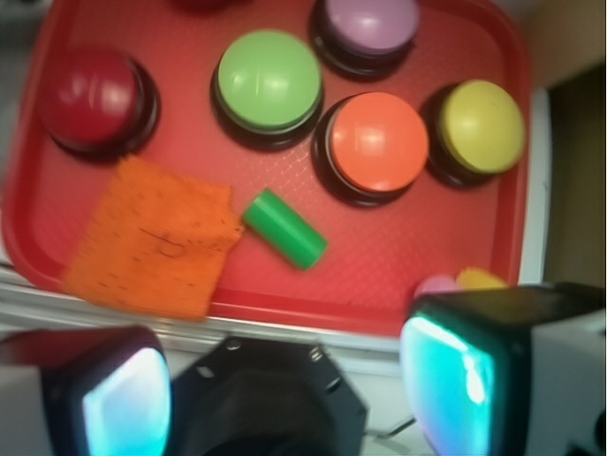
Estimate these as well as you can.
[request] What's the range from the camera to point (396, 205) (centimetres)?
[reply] roughly 25.3 cm
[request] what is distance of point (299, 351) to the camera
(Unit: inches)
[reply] roughly 8.9 in
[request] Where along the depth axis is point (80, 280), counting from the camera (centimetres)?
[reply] roughly 20.0 cm
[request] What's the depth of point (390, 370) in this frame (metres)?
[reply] roughly 0.245 m
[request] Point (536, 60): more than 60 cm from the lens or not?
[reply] no
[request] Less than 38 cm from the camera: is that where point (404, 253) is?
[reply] yes
